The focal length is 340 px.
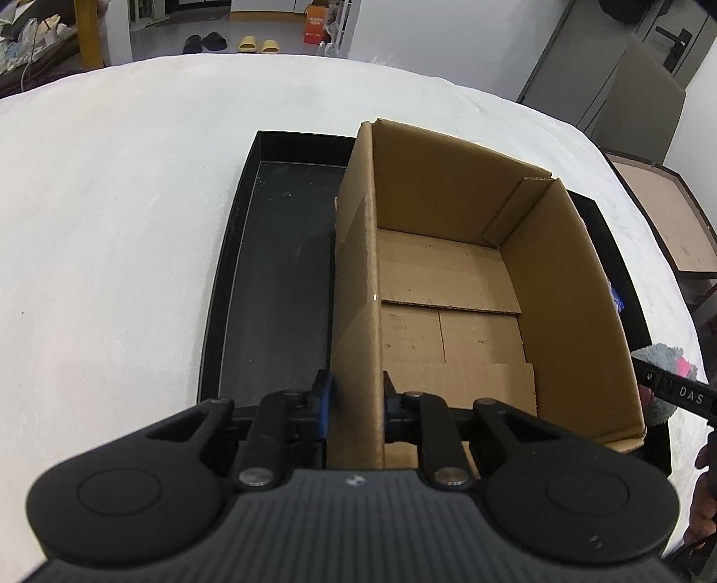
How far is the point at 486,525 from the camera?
45mm

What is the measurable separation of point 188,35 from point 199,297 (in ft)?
7.608

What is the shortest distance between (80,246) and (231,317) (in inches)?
6.57

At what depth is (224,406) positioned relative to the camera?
93 mm

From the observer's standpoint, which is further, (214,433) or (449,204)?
(449,204)

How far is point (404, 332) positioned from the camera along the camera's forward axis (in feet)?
0.728

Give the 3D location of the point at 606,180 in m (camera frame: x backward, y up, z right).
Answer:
(-0.484, 0.231, 0.490)

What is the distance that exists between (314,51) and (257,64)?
4.689ft

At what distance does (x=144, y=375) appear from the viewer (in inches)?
7.37

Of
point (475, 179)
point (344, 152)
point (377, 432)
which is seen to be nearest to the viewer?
point (377, 432)

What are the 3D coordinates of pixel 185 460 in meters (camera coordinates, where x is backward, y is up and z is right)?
(-0.060, -0.035, -0.037)

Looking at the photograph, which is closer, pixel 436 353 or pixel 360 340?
pixel 360 340

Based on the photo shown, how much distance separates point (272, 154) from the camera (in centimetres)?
29.6

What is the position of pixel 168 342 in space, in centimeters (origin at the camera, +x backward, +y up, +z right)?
(-20.2, -2.9, -12.6)

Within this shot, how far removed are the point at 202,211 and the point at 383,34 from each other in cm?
136.5

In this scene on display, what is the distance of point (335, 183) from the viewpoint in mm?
301

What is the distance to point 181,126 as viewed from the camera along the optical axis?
0.320 meters

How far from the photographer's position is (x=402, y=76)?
0.505m

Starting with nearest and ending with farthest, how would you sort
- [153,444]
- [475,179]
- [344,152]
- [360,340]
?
[153,444] → [360,340] → [475,179] → [344,152]

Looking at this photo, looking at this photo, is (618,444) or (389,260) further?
(389,260)

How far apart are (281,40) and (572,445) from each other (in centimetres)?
218.6

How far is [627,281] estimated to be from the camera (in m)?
0.288

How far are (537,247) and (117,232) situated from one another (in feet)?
1.144
